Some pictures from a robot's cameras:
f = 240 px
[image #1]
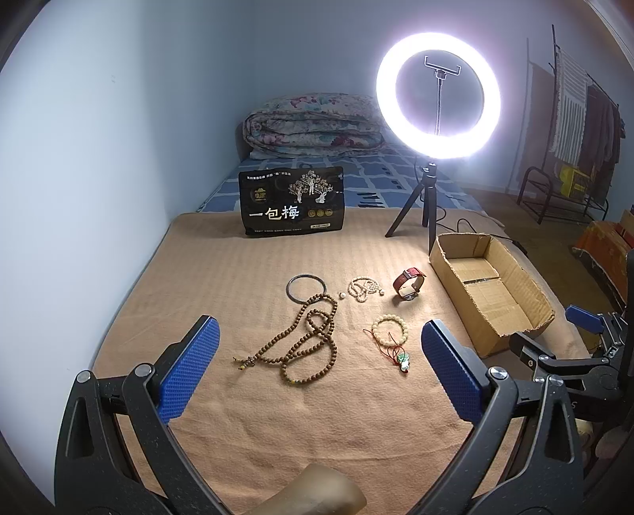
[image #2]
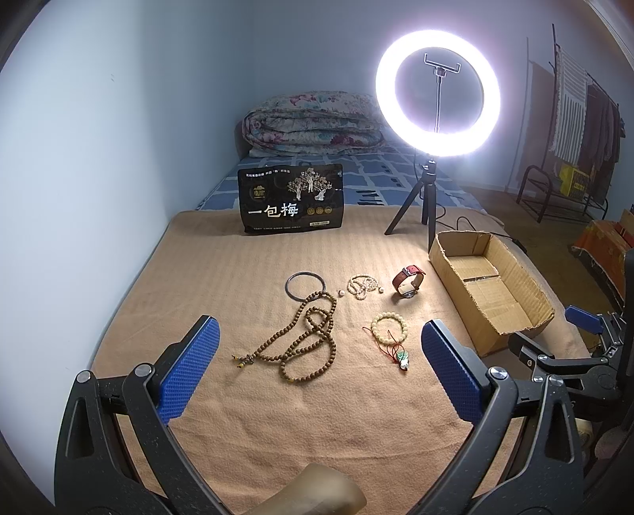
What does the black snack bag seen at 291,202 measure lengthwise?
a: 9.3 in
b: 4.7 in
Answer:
a
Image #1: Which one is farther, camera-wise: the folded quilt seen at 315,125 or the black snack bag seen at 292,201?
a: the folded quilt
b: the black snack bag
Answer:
a
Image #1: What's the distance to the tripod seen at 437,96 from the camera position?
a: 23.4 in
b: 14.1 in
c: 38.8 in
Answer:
b
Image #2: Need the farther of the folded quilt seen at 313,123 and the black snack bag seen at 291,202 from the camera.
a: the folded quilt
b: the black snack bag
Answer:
a
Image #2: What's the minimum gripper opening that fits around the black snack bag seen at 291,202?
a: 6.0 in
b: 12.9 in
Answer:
a
